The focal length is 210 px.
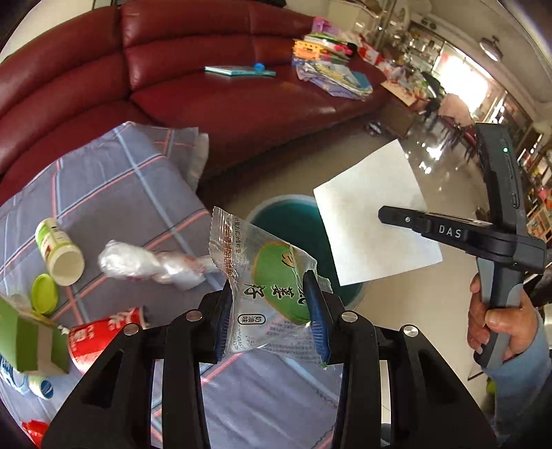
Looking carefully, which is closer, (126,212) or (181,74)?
(126,212)

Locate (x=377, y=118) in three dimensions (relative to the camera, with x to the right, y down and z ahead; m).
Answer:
(0.959, -0.939, 1.532)

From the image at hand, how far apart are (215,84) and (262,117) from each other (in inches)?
11.34

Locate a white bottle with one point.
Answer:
[58, 248]

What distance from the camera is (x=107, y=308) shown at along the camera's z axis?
0.580ft

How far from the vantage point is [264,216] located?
38.1cm

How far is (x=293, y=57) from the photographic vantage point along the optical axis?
1099mm

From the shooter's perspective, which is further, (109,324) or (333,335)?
(109,324)

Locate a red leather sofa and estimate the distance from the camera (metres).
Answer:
(207, 103), 0.587 metres

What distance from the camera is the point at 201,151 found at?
0.480 meters

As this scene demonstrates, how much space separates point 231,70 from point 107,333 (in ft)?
3.106

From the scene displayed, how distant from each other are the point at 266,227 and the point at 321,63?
976mm

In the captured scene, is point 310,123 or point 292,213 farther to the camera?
point 310,123

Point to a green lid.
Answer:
(44,293)

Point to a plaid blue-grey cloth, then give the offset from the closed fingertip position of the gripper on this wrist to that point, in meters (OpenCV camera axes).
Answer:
(120, 193), offset (-0.228, -0.082, 0.136)

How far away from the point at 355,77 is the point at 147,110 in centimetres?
104.0

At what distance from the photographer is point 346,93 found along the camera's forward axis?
35.70 inches

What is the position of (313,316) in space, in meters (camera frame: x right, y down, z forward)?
(0.020, 0.043, 0.091)

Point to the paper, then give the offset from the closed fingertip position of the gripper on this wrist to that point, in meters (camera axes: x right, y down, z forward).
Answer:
(372, 214), offset (0.114, -0.046, 0.084)

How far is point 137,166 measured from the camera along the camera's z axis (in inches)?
11.87

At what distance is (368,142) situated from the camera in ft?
5.118

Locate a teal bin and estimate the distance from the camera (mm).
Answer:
(293, 221), 438 mm

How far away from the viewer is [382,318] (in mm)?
734
